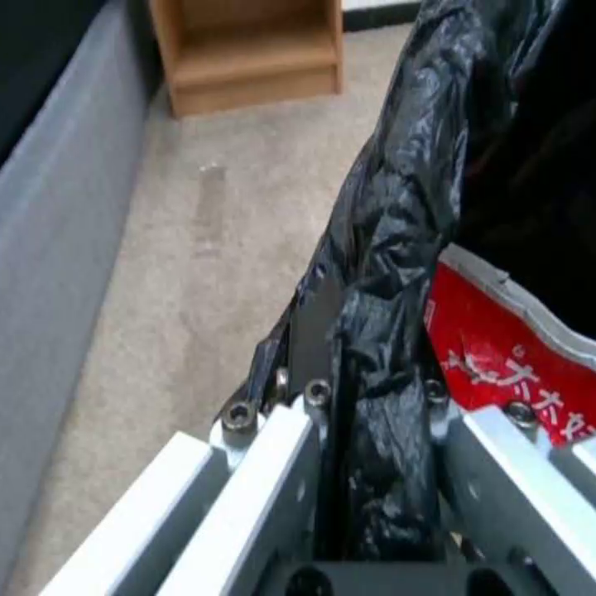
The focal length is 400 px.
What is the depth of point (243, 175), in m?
0.770
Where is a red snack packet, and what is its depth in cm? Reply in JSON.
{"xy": [545, 372], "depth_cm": 22.9}
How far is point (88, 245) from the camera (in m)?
0.562
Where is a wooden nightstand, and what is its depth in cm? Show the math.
Pixel: (247, 50)
Edges: (162, 58), (343, 58)
Size in pixels = 343 − 162 = 181 px
Physical size ≈ 39.5 cm
Depth = focal length × physical size / size in pixels = 400 × 39.5 / 181 = 87.3 cm
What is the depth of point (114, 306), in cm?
58.6
